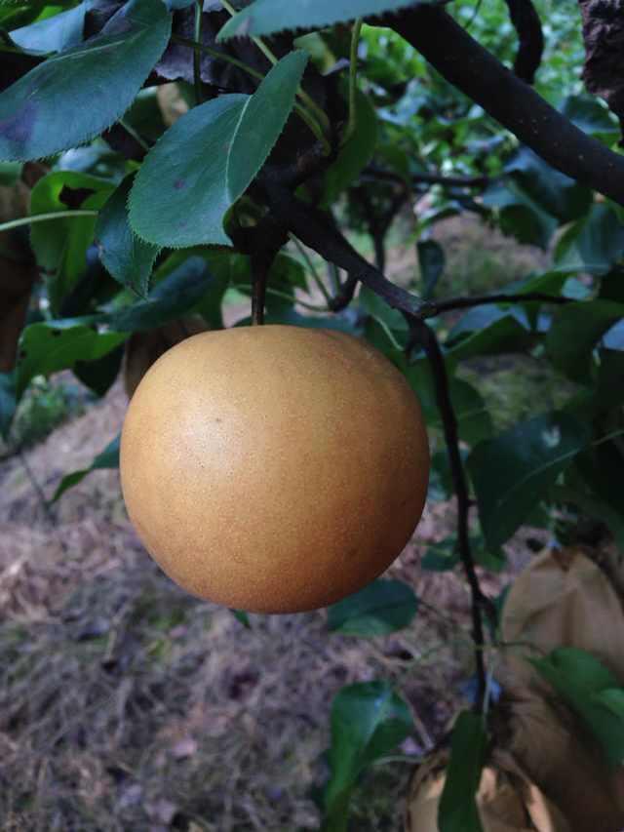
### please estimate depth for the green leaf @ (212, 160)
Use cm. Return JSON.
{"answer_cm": 29.1}

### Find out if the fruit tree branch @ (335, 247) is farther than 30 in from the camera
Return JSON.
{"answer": false}

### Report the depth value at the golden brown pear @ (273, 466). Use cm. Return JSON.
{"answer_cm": 30.5}

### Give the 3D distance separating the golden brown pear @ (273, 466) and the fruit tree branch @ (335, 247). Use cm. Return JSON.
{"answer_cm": 7.2}

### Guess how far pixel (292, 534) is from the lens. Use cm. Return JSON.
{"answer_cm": 31.0}

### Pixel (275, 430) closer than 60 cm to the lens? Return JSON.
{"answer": true}

